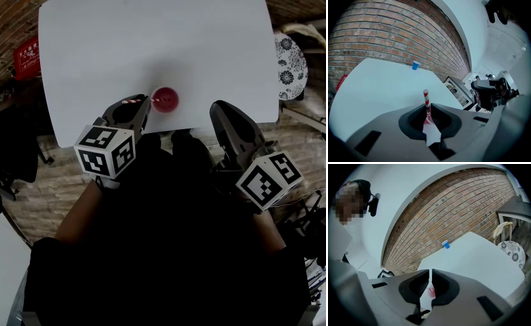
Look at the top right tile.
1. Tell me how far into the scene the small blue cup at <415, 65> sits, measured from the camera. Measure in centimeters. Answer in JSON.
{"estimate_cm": 46.2}
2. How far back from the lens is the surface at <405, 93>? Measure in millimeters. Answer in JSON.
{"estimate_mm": 232}
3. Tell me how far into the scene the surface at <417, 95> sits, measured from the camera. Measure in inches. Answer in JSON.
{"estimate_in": 10.4}
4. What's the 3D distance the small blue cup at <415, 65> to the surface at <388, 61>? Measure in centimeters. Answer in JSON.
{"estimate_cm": 28.5}
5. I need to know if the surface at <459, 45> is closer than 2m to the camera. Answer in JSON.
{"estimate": true}
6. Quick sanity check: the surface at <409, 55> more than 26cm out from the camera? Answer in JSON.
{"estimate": true}
